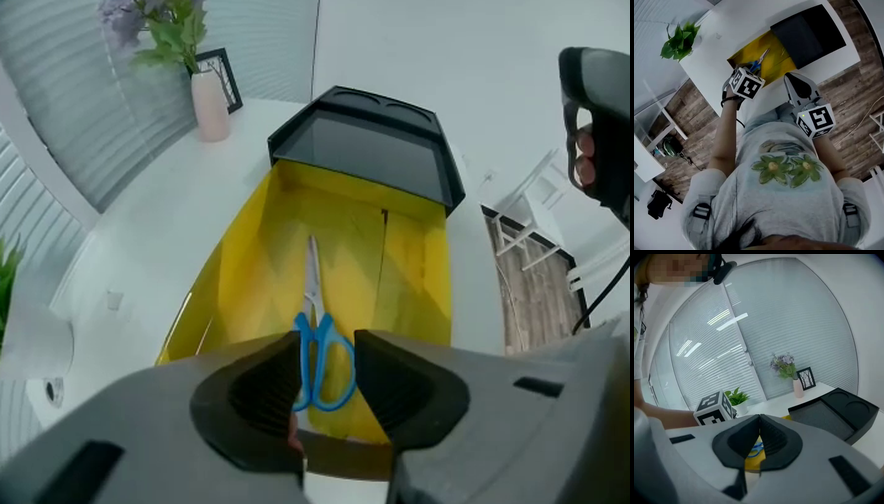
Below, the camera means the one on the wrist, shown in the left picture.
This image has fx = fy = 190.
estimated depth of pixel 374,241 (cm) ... 20
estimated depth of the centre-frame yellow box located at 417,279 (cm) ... 18
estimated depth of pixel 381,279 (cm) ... 18
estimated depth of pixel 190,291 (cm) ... 12
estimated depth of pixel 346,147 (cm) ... 20
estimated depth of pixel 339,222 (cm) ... 21
